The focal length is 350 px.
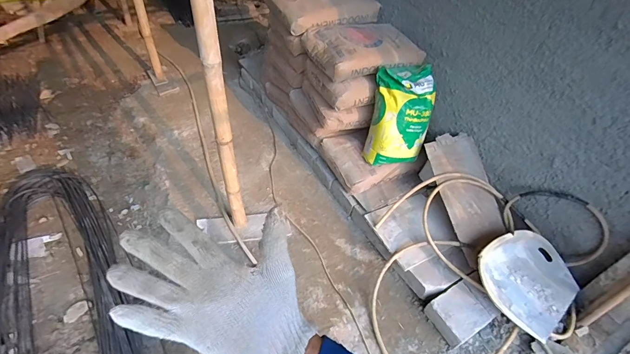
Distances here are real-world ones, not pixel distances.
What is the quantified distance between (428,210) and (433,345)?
0.60m

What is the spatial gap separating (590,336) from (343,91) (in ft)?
5.13

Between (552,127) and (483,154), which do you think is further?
(483,154)

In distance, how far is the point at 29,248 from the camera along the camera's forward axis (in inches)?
65.06

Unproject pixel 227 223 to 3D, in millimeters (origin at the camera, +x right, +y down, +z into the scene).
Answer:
(-440, 234, 1750)

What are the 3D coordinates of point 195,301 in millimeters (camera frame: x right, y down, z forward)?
(-120, 125, 348)

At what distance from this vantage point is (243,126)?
2.46 meters

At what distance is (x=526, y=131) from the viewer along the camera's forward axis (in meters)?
1.61

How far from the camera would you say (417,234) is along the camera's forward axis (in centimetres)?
166.5

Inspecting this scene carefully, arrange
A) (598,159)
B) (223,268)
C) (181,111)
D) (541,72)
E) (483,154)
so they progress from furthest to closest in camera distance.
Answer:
(181,111) > (483,154) > (541,72) > (598,159) > (223,268)

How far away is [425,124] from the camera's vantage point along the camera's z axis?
5.782 ft

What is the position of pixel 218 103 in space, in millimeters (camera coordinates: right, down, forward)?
(-348, -263, 1244)

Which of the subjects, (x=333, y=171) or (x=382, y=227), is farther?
(x=333, y=171)

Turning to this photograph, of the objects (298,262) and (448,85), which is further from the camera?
(448,85)

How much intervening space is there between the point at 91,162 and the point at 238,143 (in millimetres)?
884

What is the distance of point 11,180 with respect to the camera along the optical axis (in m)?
1.95

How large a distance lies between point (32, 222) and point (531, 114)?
8.141 feet

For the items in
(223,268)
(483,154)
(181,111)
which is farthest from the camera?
(181,111)

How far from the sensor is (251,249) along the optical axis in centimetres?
168.8

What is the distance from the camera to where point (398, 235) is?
170.8 cm

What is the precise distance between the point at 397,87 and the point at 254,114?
1160 mm

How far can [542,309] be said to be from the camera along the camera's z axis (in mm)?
1470

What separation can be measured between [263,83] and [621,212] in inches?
83.31
